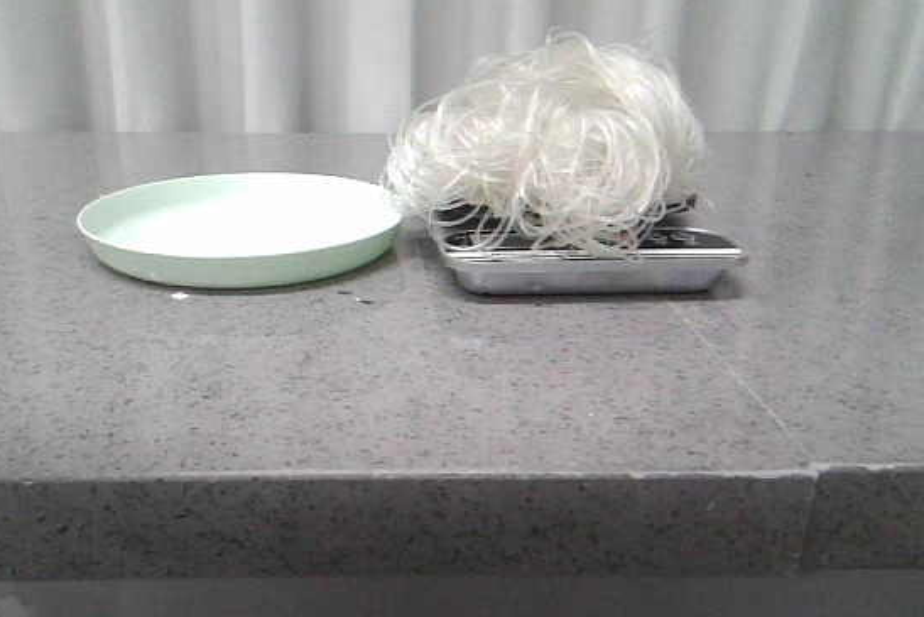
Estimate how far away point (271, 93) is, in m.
0.834
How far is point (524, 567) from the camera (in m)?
0.273
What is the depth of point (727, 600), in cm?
30.2
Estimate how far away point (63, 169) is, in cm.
88.9
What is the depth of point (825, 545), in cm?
27.3
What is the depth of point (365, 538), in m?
0.268
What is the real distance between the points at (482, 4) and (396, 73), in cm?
13.1
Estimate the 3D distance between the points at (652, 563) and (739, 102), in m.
0.763
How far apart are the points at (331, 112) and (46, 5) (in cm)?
30.3
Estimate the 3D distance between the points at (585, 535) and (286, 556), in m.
0.097
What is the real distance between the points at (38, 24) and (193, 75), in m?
0.159
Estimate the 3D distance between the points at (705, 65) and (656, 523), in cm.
77.2
